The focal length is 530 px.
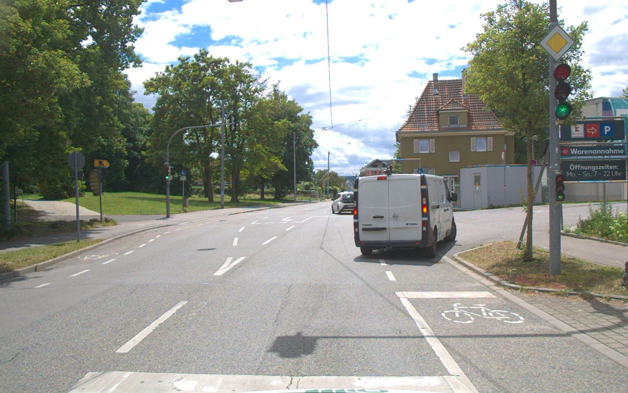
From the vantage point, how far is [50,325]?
6402 millimetres

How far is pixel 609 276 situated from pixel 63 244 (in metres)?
15.5

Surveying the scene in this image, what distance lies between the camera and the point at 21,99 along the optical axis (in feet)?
36.7

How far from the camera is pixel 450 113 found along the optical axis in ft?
168

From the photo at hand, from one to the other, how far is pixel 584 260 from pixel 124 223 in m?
24.8

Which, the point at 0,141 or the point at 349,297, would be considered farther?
the point at 0,141

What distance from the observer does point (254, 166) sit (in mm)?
71301

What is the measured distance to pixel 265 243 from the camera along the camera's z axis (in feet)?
52.5

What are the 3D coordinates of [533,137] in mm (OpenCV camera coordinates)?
(4361, -1091, 10729)

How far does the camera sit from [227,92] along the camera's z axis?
58.7 m

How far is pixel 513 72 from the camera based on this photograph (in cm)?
1011

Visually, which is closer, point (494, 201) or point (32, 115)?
point (32, 115)

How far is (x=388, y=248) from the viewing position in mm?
12115

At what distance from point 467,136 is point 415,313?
4647cm

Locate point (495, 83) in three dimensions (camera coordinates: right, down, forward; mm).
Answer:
(3816, -2280, 11460)

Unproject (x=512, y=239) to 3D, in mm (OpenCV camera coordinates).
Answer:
(5422, 1241, 14851)

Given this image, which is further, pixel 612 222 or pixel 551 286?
pixel 612 222

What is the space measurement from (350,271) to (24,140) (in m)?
7.95

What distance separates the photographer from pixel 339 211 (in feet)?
119

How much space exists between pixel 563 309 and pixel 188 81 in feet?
199

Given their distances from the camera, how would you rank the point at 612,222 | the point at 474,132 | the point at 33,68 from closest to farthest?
the point at 33,68, the point at 612,222, the point at 474,132

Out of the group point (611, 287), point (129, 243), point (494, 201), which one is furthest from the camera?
point (494, 201)

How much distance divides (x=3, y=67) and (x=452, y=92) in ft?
159
